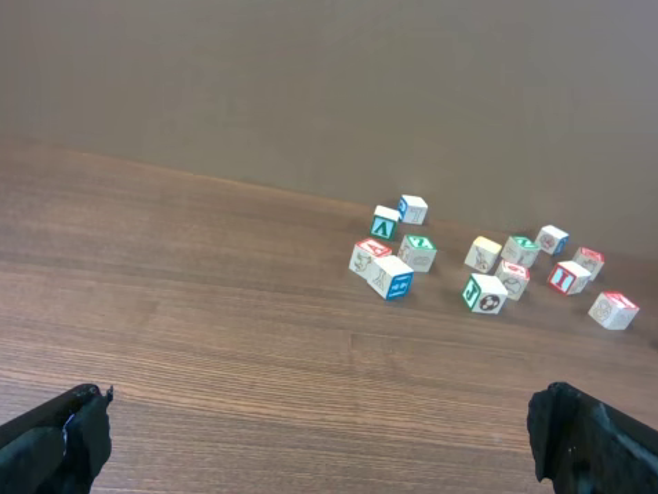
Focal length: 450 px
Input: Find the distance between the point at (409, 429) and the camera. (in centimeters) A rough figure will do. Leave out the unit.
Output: 32
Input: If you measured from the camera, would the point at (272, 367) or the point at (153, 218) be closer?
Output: point at (272, 367)
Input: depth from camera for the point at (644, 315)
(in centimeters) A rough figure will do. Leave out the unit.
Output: 54
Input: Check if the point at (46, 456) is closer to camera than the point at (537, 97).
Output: yep
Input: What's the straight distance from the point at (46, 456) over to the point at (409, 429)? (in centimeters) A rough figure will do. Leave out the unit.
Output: 28
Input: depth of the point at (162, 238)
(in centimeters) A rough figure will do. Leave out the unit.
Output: 45
